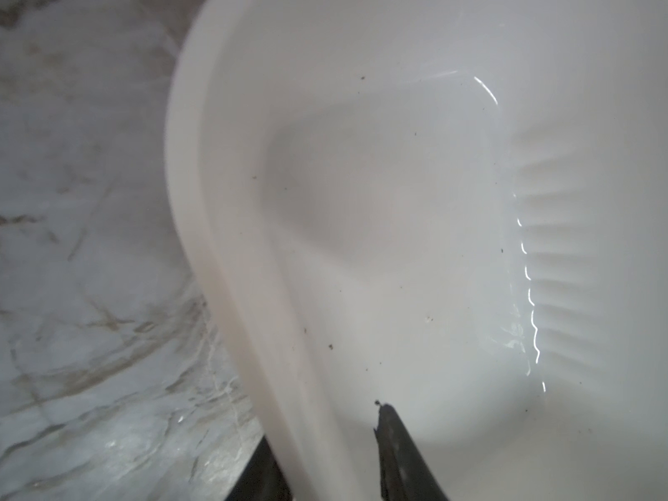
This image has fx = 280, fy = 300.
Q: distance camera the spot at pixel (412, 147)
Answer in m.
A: 0.126 m or so.
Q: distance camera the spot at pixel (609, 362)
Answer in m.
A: 0.131 m or so.
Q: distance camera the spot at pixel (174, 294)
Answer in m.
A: 0.114 m or so.
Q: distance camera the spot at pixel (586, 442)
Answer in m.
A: 0.139 m or so.
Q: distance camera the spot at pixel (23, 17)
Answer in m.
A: 0.094 m or so.
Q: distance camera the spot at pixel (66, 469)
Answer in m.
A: 0.110 m or so.
